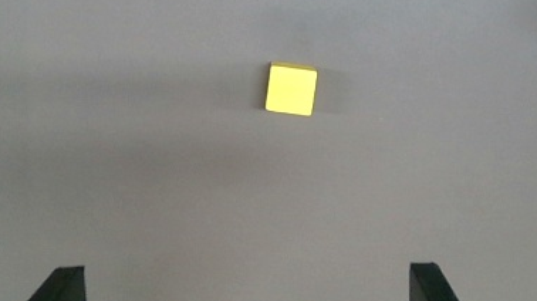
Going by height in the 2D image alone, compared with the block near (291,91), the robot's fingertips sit lower.
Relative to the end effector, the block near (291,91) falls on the right.
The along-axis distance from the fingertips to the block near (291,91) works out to 42.8 cm.
